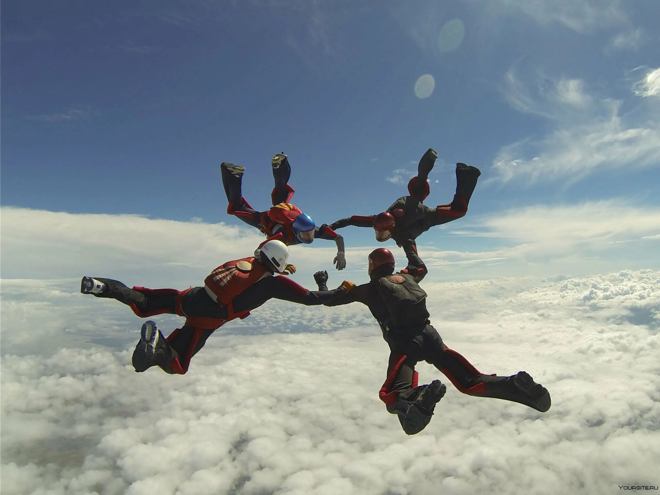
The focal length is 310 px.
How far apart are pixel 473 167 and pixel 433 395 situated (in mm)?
4814

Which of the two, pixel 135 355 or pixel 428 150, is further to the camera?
pixel 428 150

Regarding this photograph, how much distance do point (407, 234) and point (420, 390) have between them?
127 inches

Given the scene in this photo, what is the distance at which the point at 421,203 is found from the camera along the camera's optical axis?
657 cm

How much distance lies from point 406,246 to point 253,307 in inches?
130

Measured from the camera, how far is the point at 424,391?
372 centimetres

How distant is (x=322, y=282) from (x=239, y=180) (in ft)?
9.48

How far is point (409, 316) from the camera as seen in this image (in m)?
5.29

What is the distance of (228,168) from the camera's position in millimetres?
6477

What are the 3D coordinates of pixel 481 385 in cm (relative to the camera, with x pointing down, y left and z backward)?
(212, -233, -475)

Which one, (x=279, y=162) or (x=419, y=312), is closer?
(x=419, y=312)

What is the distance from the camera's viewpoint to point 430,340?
5324mm

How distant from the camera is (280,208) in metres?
5.96

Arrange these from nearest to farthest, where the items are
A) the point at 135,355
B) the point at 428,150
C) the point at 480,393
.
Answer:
the point at 135,355 → the point at 480,393 → the point at 428,150

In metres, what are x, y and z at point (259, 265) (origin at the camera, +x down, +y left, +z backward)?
(0.30, 1.19, -5.19)

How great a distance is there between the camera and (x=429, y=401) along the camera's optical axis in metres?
3.57

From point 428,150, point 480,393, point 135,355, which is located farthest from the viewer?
point 428,150

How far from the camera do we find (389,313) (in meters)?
5.57

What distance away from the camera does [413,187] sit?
6.37 meters

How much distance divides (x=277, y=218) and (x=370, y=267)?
6.73ft

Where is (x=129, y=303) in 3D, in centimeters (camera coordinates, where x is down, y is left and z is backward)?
(86, 309, -473)

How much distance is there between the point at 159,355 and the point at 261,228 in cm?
308

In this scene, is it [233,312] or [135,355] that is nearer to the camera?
[135,355]
